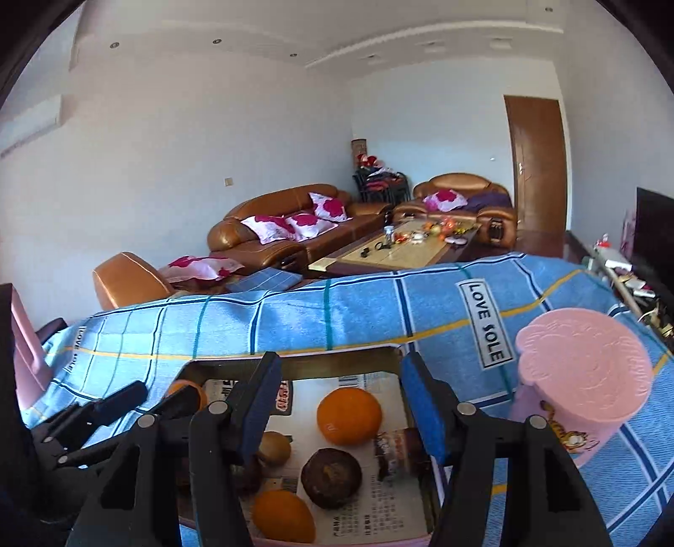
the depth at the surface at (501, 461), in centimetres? 12.5 centimetres
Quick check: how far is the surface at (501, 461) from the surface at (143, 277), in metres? 1.284 metres
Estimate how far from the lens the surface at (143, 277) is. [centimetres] 91.6 centimetres
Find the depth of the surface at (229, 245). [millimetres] 2170 millimetres
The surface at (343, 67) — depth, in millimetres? 2958 millimetres
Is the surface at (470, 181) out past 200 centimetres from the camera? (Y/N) Y
